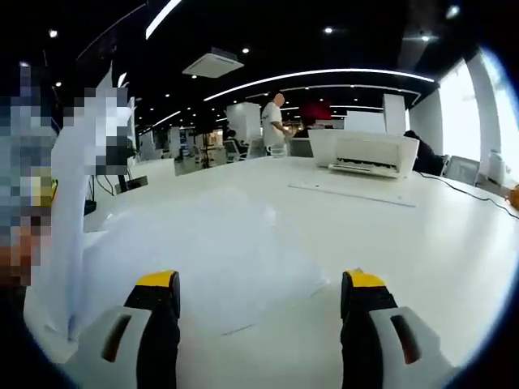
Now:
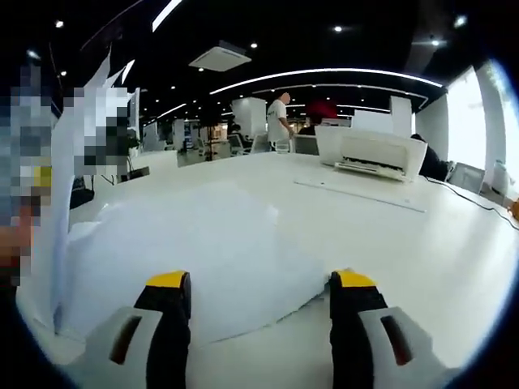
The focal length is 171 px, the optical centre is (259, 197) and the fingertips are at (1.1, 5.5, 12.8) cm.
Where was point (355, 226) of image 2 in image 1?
[348, 225]
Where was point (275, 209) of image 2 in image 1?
[273, 211]
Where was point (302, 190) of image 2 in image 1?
[297, 193]
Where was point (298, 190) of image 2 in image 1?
[294, 194]
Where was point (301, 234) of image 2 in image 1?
[297, 235]
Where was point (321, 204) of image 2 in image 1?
[316, 206]
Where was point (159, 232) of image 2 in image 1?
[165, 239]
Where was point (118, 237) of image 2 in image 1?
[126, 245]
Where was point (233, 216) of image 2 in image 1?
[233, 221]
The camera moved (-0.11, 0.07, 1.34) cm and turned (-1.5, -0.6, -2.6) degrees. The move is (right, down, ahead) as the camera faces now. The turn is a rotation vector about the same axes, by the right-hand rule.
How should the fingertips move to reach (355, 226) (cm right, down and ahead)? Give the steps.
Same point in image 1: (348, 225)
Lens distortion: too large to triangulate
Depth ≈ 18.4 cm
Right of the camera ≈ 11.7 cm
Down from the camera ≈ 3.6 cm
Offset = (right, down, depth) − fingertips = (11.7, 3.6, 18.4) − (1.1, 5.5, 12.8) = (10.6, -1.9, 5.6) cm
Between the fingers? no
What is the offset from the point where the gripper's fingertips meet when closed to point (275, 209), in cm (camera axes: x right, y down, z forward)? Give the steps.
Same point in image 1: (273, 211)
Lens distortion: small
Corrected for the turn = (273, 211) rotated by (1.5, 0.6, 2.6) degrees = (274, 207)
Shift in y = 207 − 209 = -2 px, too small to triangulate
Depth ≈ 23.6 cm
Right of the camera = (x − centre x) × depth ÷ focal length = (275 − 259) × 23.6 ÷ 171 = 2.2 cm
Down from the camera = (y − centre y) × depth ÷ focal length = (209 − 197) × 23.6 ÷ 171 = 1.7 cm
Offset = (right, down, depth) − fingertips = (2.2, 1.7, 23.6) − (1.1, 5.5, 12.8) = (1.1, -3.8, 10.8) cm
Between the fingers? no
